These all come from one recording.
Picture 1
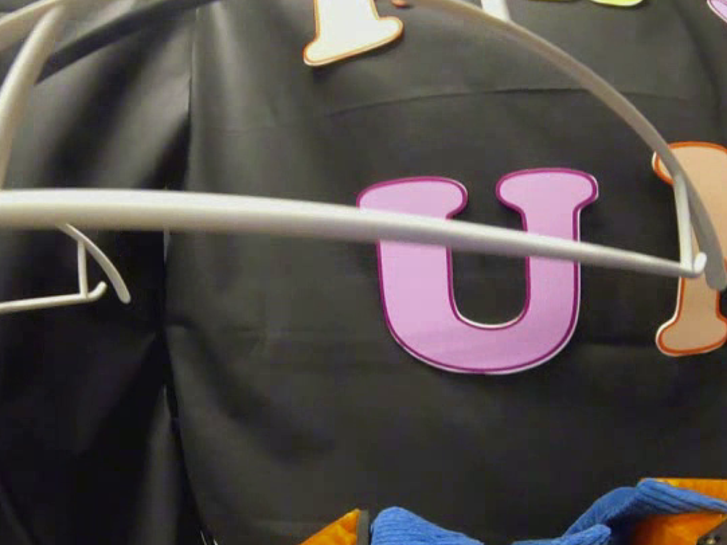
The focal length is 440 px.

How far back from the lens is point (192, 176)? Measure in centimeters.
Relative to the camera, point (192, 176) sits at a depth of 68.3 centimetres.
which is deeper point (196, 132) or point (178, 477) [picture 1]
Of the two, point (196, 132) and point (178, 477), the farther is point (196, 132).
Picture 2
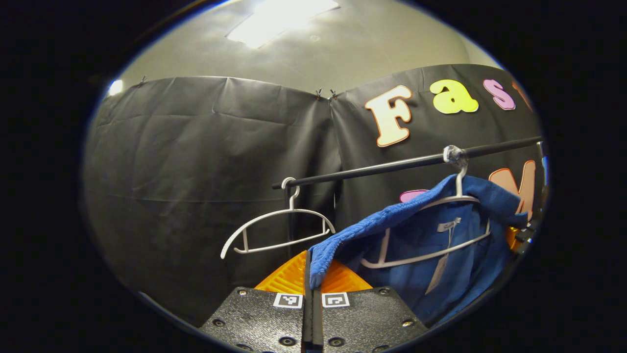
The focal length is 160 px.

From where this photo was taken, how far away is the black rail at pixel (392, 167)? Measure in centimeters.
Measured from the camera, the black rail at pixel (392, 167) is 23.6 centimetres away.
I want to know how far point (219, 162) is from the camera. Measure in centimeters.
The camera is separated from point (219, 162) by 47.2 centimetres.
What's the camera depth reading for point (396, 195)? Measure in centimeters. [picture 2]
Measured from the camera, point (396, 195) is 59.8 centimetres away.
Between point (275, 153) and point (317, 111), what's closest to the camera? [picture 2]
In the comparison between point (275, 153) and point (317, 111), the closer to the camera is point (275, 153).
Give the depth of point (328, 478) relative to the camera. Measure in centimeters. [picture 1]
Along the camera's viewing axis, point (328, 478) is 50.1 centimetres out.
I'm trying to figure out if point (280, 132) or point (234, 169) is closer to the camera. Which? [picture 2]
Between point (280, 132) and point (234, 169), the one that comes first in depth is point (234, 169).
